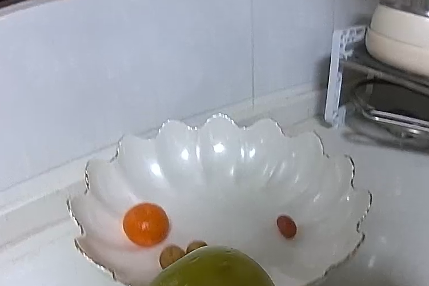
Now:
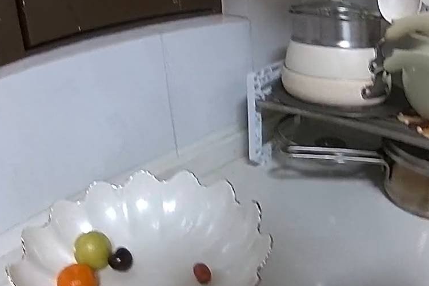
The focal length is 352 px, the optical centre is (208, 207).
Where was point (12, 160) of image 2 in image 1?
[82, 85]
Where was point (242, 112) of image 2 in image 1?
[320, 70]
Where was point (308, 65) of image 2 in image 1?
[396, 30]
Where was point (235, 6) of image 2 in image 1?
out of view
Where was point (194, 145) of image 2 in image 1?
[270, 97]
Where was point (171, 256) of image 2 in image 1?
[251, 205]
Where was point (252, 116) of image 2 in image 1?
[334, 75]
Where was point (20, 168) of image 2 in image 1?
[90, 95]
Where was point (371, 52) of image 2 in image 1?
out of view
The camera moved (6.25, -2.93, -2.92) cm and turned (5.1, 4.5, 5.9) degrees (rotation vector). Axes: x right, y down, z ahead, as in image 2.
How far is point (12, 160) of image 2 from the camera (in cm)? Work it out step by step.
Match in image 1: (82, 85)
Lens distortion: too large to triangulate
Depth by eye ≈ 38.2 cm
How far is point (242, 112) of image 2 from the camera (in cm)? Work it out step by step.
Match in image 1: (320, 70)
Lens distortion: too large to triangulate
Depth by eye ≈ 62.8 cm
